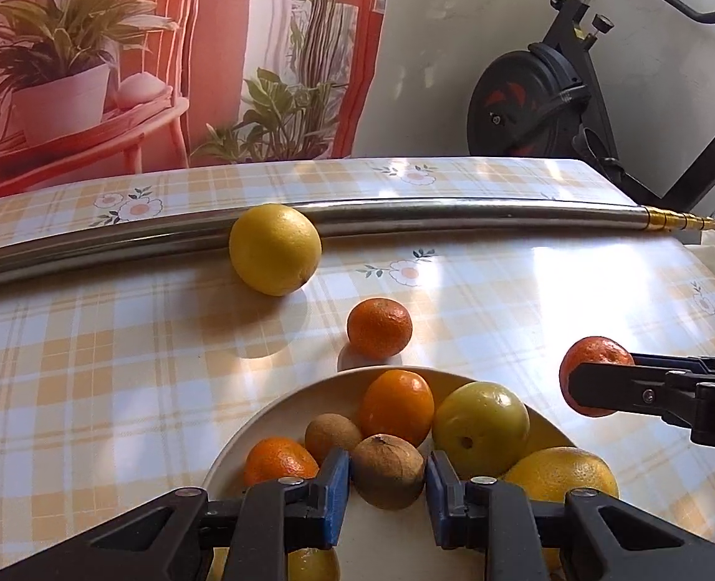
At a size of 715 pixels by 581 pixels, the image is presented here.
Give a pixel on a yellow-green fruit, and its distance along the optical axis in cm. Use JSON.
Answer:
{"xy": [481, 427], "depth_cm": 19.8}

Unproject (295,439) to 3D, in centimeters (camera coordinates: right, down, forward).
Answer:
(-2.9, 6.9, 20.8)

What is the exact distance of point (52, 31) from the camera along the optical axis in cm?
40.9

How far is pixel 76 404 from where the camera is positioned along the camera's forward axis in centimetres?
21.7

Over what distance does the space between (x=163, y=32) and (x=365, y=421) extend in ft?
2.038

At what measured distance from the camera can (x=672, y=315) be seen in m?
0.367

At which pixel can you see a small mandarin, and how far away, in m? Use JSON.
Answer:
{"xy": [379, 328], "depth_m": 0.262}

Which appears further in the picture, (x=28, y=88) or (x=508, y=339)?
(x=28, y=88)

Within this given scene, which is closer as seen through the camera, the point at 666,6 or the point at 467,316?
the point at 467,316

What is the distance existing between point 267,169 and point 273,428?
30.6 cm

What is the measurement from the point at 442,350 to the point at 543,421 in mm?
86

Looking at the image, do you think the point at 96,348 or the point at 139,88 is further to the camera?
the point at 139,88

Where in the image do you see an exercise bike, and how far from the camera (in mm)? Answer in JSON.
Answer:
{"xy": [586, 83], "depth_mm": 1012}

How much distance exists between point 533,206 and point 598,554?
15.25 inches

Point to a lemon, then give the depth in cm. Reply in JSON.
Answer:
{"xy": [275, 249], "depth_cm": 27.1}

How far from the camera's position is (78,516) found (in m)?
0.171

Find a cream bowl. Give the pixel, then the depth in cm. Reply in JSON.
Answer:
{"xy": [269, 421], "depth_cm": 20.3}

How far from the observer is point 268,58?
0.755 metres

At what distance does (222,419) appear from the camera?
0.748ft

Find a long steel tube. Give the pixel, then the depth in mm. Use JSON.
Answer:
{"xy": [456, 212], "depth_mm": 379}

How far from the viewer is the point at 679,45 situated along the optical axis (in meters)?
0.957

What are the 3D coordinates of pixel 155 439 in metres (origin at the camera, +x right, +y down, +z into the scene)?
(-0.103, 0.072, 0.212)

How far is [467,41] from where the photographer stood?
53.96 inches
